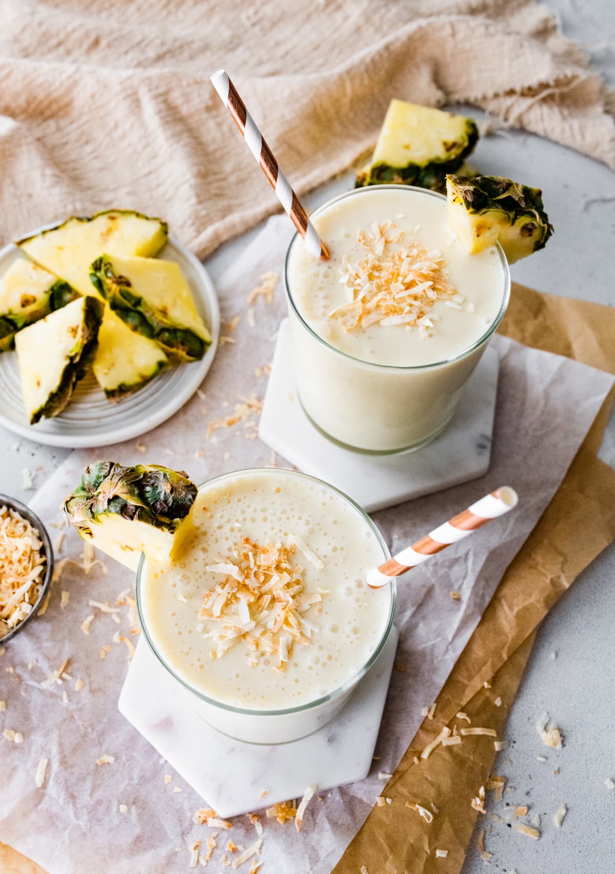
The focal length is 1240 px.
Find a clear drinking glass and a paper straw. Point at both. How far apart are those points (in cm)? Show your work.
Clear drinking glass: pixel (286, 716), depth: about 42.7 cm
Paper straw: pixel (267, 162), depth: about 44.3 cm
Gap in the image plane: about 19.5 cm
Depth gap = 44.3 - 42.7 = 1.6 cm
Straight-line distance = sqrt(gap in the image plane^2 + depth gap^2) = sqrt(19.5^2 + 1.6^2) = 19.6 cm
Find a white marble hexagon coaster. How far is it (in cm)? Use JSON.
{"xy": [254, 763], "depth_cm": 47.3}
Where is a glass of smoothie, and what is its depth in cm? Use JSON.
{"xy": [270, 604], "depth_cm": 41.8}
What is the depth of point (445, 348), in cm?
45.2
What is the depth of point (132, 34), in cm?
61.7
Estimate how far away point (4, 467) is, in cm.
53.8
